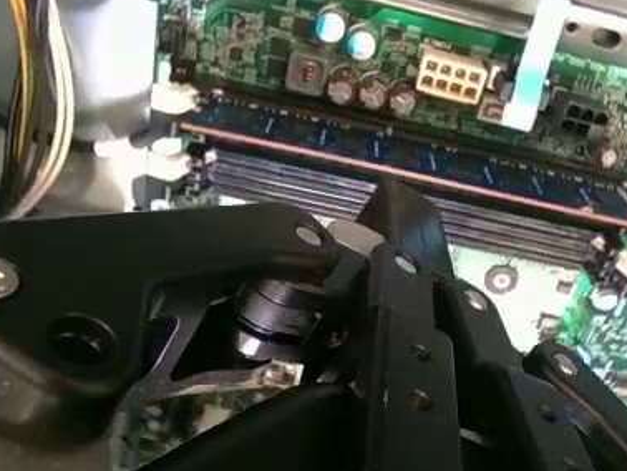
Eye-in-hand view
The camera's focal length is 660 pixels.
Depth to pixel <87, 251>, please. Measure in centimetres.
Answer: around 8.4 centimetres
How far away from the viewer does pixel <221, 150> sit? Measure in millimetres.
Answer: around 203 millimetres
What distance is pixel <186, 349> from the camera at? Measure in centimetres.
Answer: around 10.3 centimetres
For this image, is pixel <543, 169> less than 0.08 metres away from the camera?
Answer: no
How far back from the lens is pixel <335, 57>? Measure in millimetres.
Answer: around 189 millimetres
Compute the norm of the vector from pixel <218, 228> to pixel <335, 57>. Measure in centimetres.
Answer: around 10.2 centimetres
